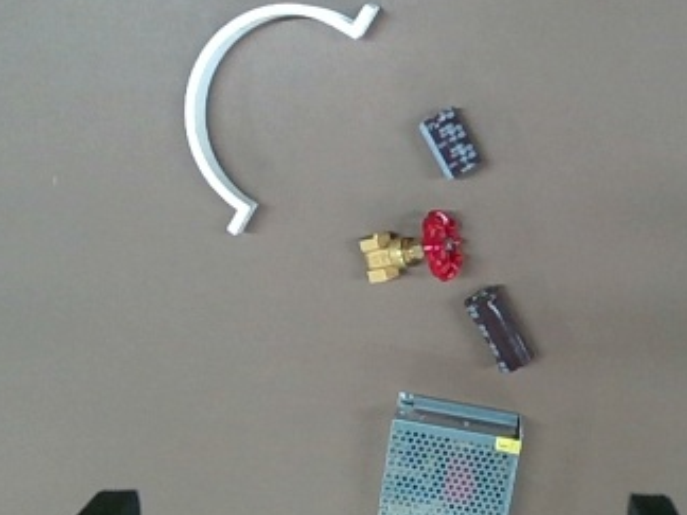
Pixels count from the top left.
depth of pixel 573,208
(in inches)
23.7 in
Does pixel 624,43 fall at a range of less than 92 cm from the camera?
yes
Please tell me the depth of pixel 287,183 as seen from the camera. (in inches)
25.2 in
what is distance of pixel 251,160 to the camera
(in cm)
64.3 cm
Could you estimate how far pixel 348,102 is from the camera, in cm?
61.9 cm
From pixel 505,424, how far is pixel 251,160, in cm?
28.3 cm
